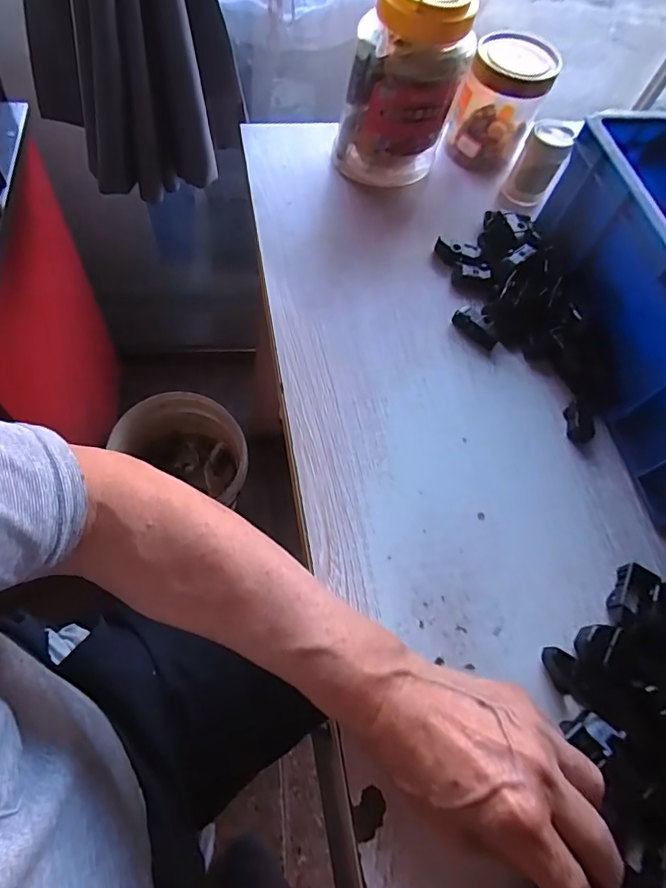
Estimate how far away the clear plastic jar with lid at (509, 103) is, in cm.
55.0
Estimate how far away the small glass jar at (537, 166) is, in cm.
53.9
